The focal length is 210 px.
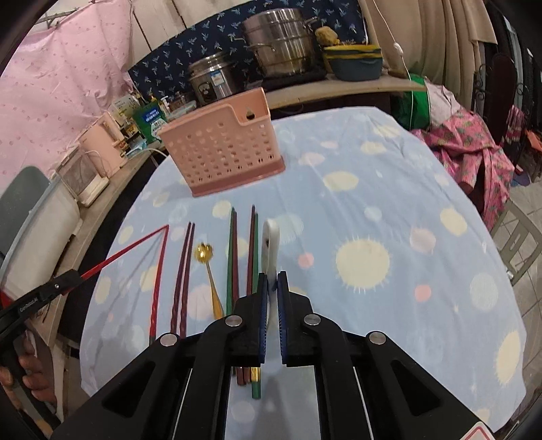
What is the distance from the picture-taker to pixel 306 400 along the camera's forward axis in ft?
0.453

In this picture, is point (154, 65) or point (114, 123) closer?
point (114, 123)

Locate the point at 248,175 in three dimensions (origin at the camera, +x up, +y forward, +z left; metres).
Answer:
(0.091, 0.356, 0.042)

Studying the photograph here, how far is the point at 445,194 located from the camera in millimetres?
226

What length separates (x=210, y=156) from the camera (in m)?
0.323

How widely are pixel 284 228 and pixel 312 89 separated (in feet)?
2.028

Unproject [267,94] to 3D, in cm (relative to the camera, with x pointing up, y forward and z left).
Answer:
(53.2, 71.9, 2.0)

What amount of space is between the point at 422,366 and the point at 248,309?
176 millimetres

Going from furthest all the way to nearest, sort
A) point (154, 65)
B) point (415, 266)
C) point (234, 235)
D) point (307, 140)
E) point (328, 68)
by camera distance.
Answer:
point (154, 65) → point (328, 68) → point (307, 140) → point (234, 235) → point (415, 266)

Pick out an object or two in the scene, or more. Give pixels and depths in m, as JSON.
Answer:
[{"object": "pink perforated plastic utensil holder", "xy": [220, 149], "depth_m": 0.317}, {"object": "white ceramic spoon", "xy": [271, 250], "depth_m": 0.130}]

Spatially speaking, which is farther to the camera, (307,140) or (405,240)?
(307,140)

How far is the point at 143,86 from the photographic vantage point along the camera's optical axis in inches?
37.46

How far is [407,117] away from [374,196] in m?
0.742

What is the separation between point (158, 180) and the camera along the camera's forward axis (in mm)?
498

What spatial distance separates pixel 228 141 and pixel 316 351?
31.4 cm

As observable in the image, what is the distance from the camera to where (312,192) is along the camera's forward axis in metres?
0.297

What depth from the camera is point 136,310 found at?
0.822 feet

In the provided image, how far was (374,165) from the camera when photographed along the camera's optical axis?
301mm
